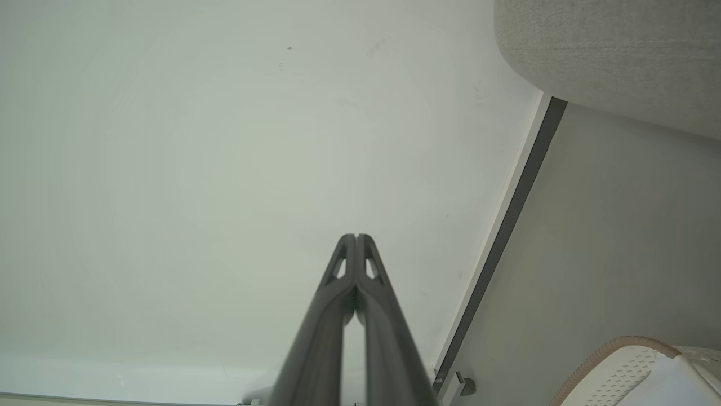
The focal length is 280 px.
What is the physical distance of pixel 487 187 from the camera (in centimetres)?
68.8

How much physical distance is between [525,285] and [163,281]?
97.8 cm

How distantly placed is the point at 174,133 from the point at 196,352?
2.443 feet

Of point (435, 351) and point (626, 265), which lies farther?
point (435, 351)

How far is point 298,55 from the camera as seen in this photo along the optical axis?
0.52m

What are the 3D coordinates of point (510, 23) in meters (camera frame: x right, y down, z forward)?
(0.158, -0.209, 0.278)

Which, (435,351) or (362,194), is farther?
(435,351)

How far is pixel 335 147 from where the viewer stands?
0.61m

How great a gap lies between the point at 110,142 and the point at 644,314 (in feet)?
3.43

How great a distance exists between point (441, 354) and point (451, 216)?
1.909ft

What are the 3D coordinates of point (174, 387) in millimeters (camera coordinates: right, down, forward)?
(-703, 623, 1034)

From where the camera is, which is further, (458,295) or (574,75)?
(458,295)

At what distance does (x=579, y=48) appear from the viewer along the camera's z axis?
207mm

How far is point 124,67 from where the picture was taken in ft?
1.65

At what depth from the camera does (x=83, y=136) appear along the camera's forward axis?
0.56 m

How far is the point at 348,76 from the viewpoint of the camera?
0.54 m

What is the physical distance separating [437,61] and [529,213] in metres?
0.44

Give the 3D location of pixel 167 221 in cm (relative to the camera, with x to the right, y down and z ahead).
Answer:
(-46.9, -0.9, 67.5)

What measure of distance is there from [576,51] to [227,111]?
57.1 centimetres

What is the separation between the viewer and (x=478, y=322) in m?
0.90

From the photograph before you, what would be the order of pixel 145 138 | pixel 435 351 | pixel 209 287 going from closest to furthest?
pixel 145 138, pixel 209 287, pixel 435 351

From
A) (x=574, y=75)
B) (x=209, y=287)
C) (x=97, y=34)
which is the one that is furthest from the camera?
(x=209, y=287)

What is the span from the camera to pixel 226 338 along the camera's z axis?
910mm
